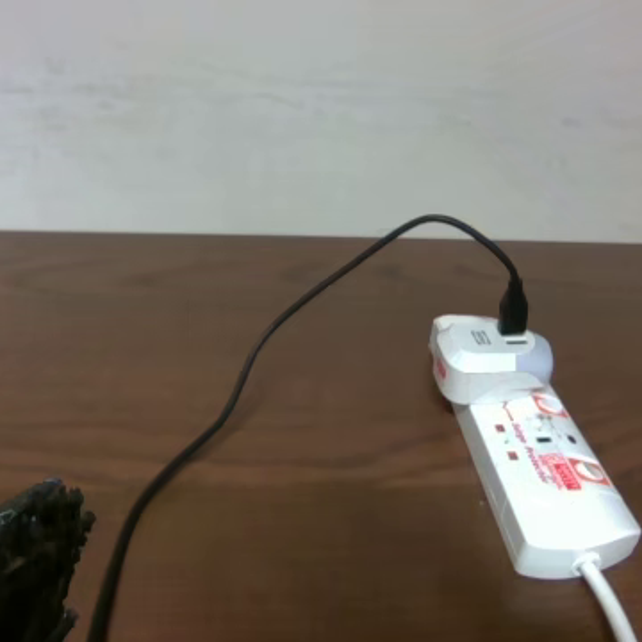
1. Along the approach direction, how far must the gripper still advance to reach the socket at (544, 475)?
6.7 in more.
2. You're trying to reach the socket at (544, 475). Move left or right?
right
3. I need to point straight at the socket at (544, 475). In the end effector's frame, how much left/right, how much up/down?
Move the gripper 3.9 in to the right and 5.1 in down.
